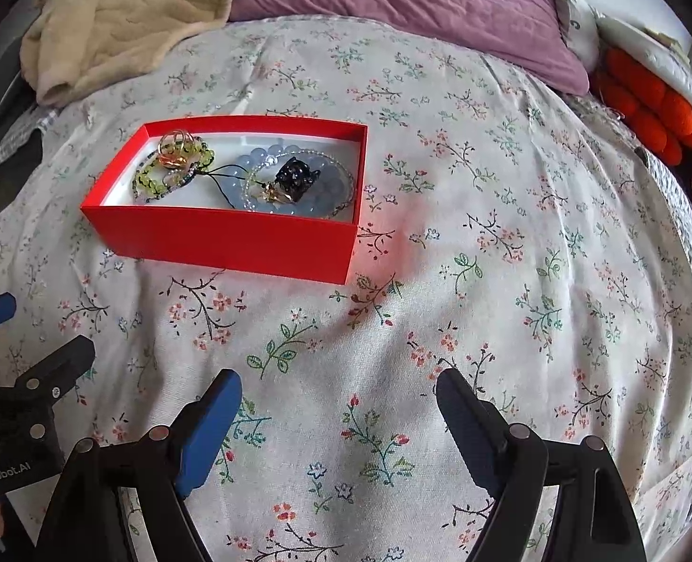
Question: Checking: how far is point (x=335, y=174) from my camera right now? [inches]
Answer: 6.5 in

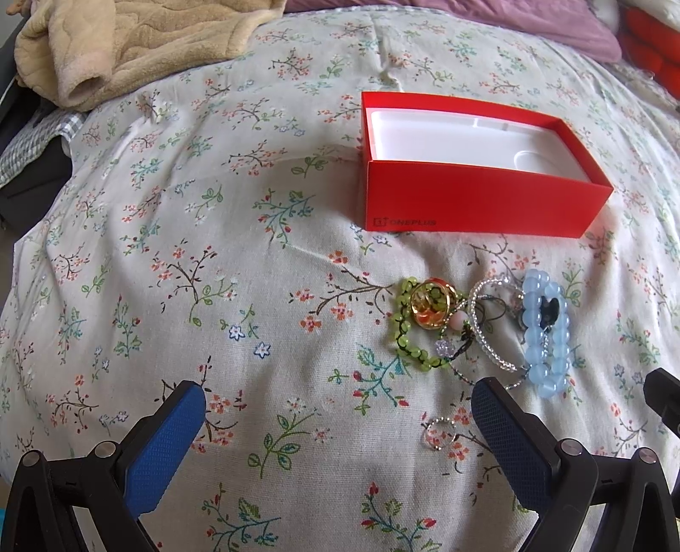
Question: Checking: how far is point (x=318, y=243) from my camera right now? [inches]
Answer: 7.8 in

